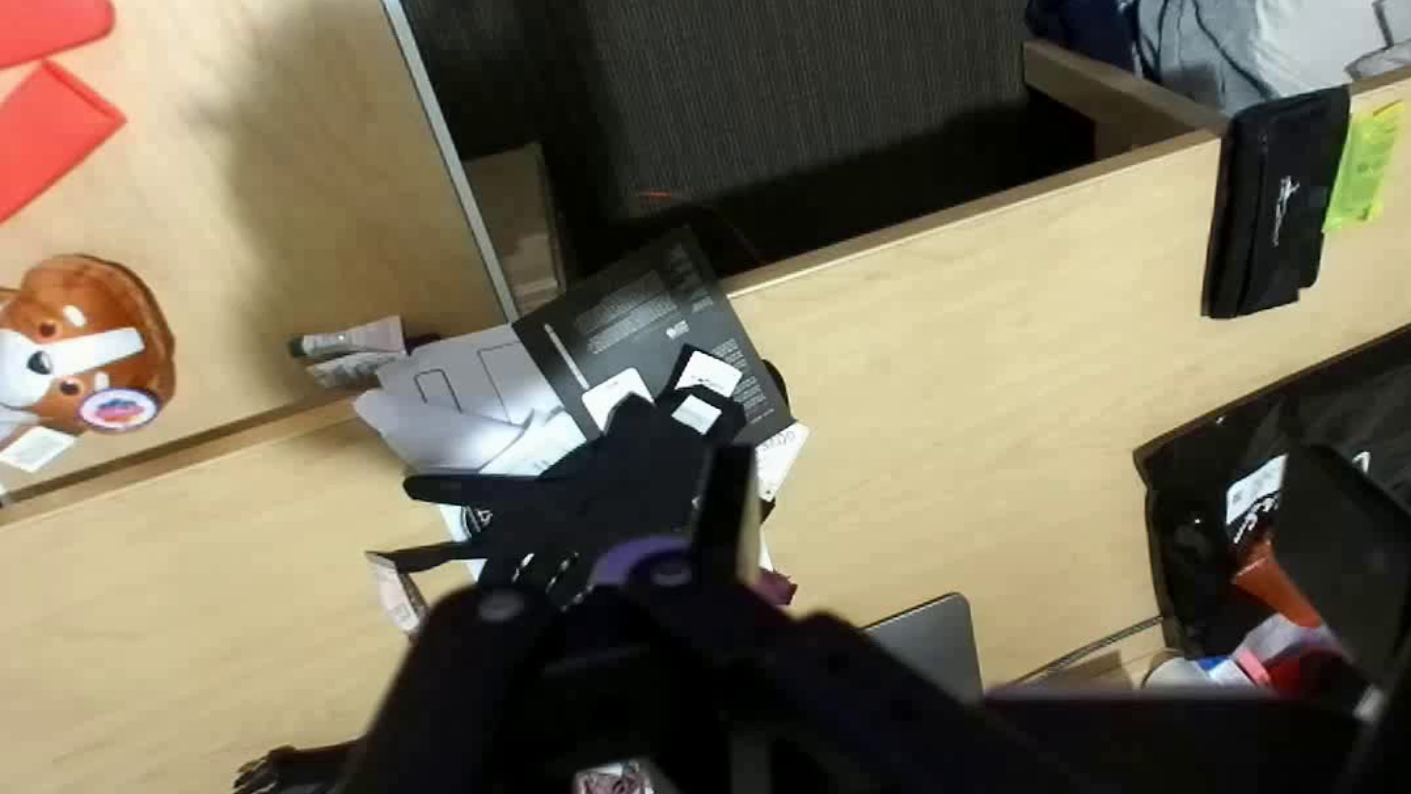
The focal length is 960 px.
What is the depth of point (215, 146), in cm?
56.8
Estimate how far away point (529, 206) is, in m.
1.05
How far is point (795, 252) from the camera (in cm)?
154.0
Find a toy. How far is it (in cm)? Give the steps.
Pixel: (91, 345)
Edge pixels: (88, 254), (88, 431)
Size in the image = 431 - 254 = 177 px
Physical size ≈ 10.3 cm
Distance = focal length · physical size / size in the image = 960 · 10.3 / 177 = 55.9 cm
